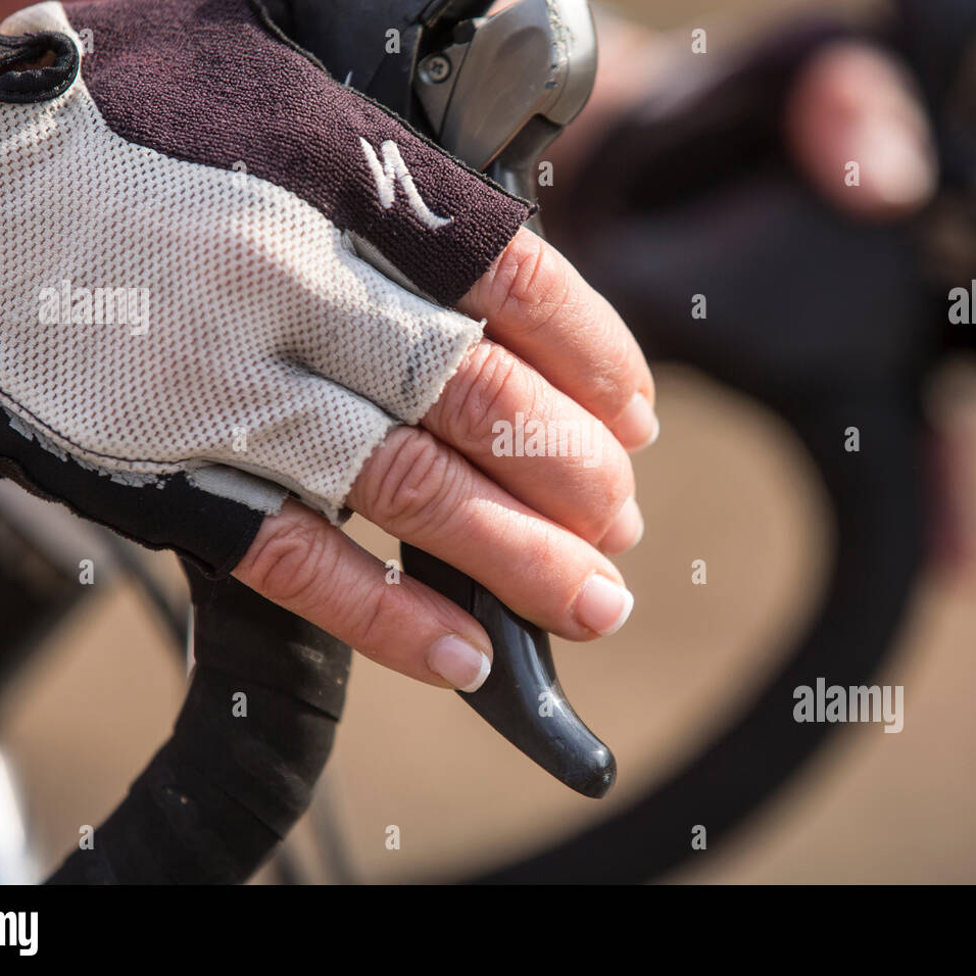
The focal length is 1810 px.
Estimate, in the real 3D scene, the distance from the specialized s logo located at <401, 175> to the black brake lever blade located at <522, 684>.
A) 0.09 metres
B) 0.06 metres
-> A
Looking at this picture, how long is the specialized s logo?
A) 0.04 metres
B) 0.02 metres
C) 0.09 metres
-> B
